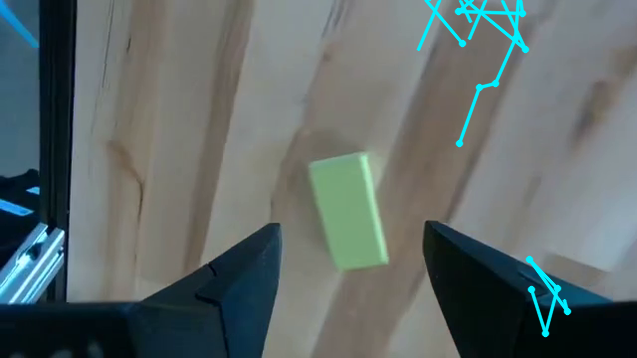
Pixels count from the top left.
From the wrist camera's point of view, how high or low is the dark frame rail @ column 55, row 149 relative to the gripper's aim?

5 mm up in the wrist view.

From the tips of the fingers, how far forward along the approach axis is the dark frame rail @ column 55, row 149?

That'd be 94 mm.

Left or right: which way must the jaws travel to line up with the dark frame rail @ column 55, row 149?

Should be left.

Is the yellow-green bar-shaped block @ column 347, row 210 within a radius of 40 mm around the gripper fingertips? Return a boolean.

False

